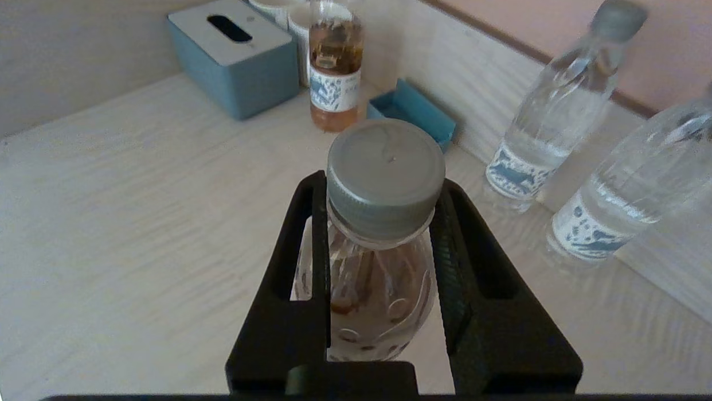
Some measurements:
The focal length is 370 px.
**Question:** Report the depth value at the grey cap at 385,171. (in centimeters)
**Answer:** The depth is 10.8 cm.

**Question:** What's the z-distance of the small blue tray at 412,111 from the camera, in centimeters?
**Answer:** I'd estimate 49.3 cm.

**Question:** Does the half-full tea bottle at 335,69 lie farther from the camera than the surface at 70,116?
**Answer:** no

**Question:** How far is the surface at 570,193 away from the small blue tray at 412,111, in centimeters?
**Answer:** Somewhere around 21.4 cm.

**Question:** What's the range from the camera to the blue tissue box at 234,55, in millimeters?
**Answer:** Roughly 451 mm.

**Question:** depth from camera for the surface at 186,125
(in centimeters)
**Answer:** About 49.9 cm from the camera.

